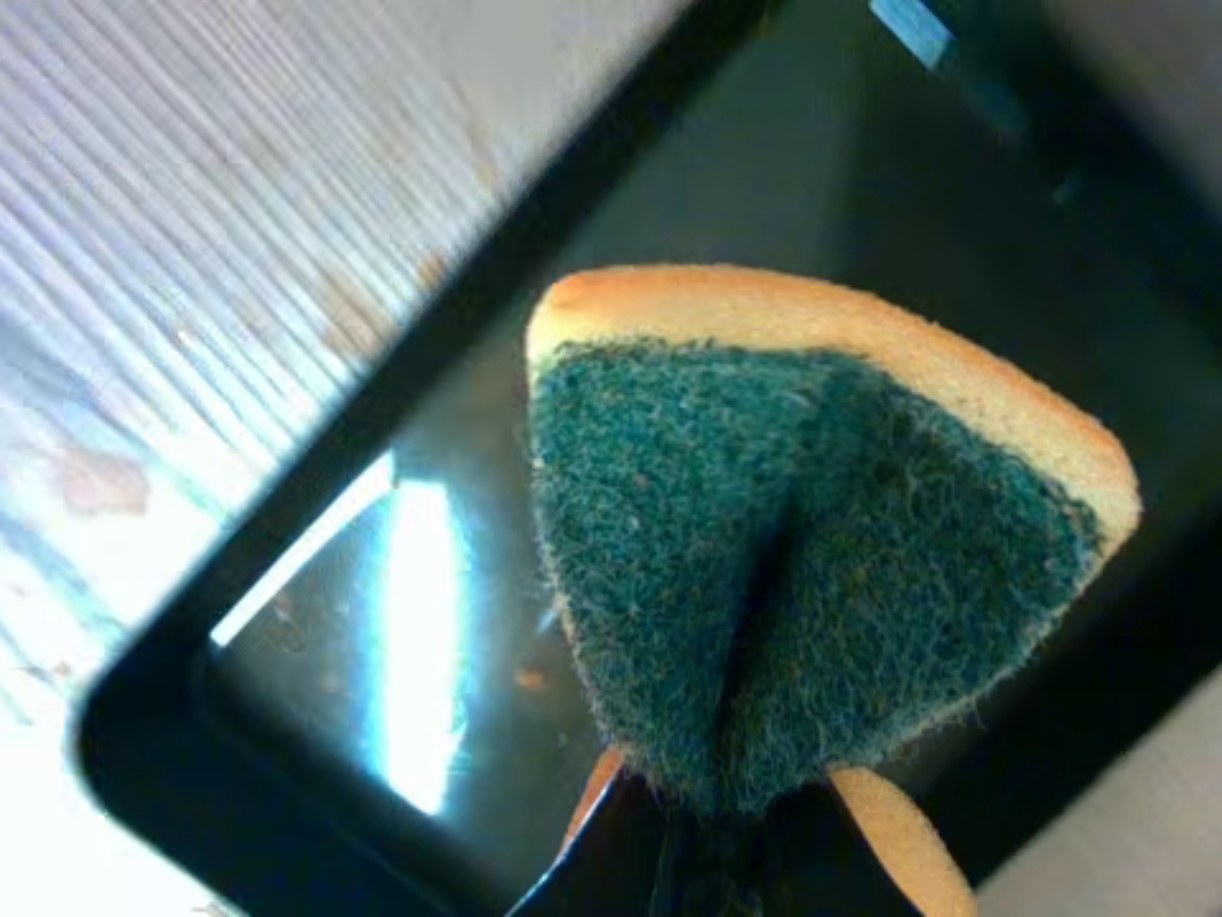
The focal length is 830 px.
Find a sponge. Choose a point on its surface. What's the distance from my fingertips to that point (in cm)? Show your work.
Where the fingertips would meet: pixel (713, 752), depth: about 9.5 cm
Sponge: pixel (836, 508), depth: about 7.3 cm
Forward = object depth - fingertip depth = 7.3 - 9.5 = -2.2 cm
Right of the fingertips: about 1.1 cm
Down from the fingertips: about -2.9 cm
Straight-line distance = sqrt(forward^2 + right^2 + down^2) = sqrt((-2.2)^2 + 1.1^2 + (-2.9)^2) = 3.8 cm
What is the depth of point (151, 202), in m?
0.21
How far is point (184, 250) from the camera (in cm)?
21.1
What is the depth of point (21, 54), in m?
0.20
